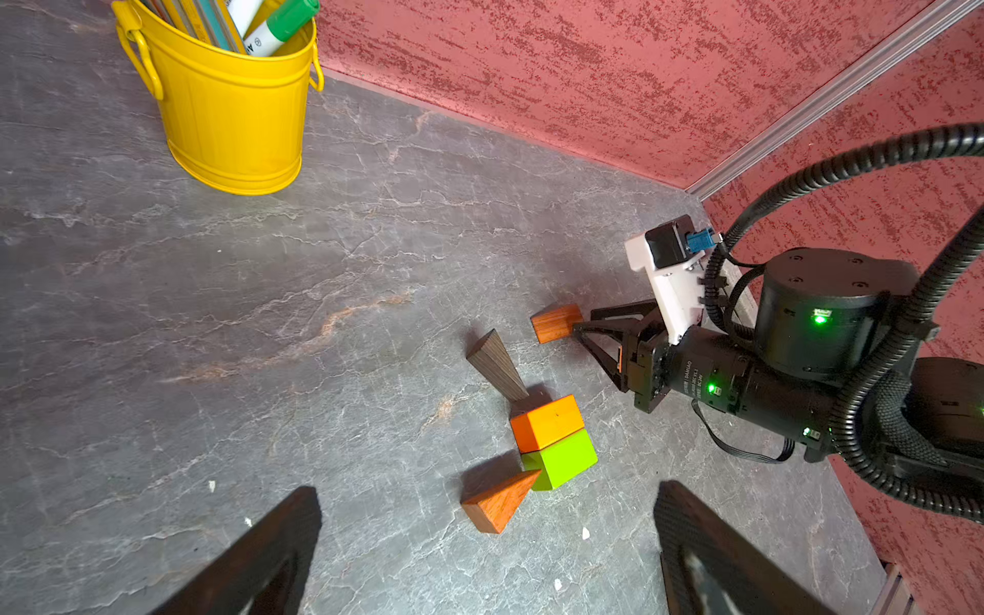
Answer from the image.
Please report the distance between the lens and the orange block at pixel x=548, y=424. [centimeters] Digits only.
30.5

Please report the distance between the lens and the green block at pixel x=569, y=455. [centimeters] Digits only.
30.3

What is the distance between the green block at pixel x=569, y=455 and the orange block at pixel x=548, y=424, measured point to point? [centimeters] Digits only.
3.1

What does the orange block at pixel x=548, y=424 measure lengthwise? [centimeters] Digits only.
6.5

